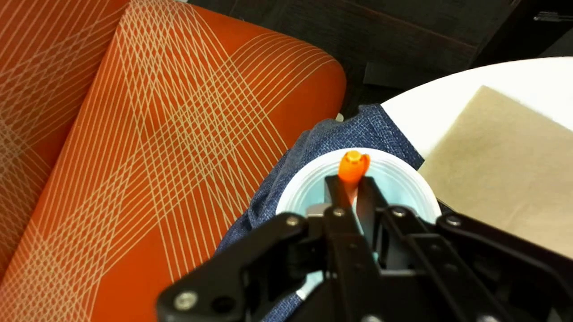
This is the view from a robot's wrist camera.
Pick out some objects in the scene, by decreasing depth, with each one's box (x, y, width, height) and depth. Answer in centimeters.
orange patterned chair: [0, 0, 345, 322]; 65.7 cm
blue denim cloth: [217, 105, 206, 217]; 30.4 cm
brown paper napkin: [419, 87, 154, 171]; 27.2 cm
white plastic bowl: [276, 148, 165, 152]; 18.9 cm

